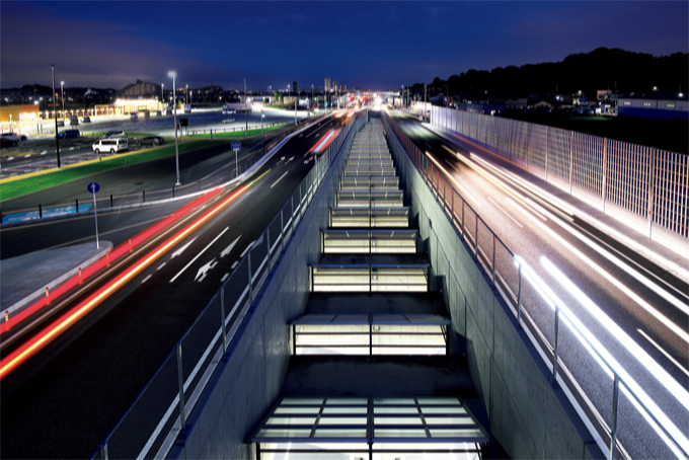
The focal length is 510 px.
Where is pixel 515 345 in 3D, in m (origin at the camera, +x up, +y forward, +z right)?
(-1.90, 8.36, 2.81)

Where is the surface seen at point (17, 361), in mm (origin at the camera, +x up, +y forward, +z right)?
(-3133, 12109, -7802)

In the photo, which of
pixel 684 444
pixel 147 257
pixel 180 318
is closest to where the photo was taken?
pixel 684 444

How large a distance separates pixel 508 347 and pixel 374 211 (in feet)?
68.9

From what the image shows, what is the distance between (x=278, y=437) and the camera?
9.27 meters

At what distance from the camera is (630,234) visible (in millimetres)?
17438

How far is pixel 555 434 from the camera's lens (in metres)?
6.45

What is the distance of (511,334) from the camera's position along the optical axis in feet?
28.2

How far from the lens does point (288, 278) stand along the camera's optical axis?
47.1 feet

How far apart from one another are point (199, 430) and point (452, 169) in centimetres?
3135

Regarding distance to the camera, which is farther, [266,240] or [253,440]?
[266,240]

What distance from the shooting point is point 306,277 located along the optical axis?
1870cm

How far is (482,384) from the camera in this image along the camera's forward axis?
1123 centimetres

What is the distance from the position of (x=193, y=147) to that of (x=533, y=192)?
47133 mm

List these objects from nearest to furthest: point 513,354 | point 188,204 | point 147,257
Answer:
point 513,354 → point 147,257 → point 188,204

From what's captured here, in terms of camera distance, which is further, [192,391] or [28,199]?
[28,199]

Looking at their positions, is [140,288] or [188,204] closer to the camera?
[140,288]

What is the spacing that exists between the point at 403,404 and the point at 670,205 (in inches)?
434

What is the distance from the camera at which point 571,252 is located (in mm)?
15117

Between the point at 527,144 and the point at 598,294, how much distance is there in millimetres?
26791

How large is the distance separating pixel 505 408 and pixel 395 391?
3635mm

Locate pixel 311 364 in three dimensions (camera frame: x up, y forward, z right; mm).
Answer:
(-3685, 13922, -904)

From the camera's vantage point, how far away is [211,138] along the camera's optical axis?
73.9 meters
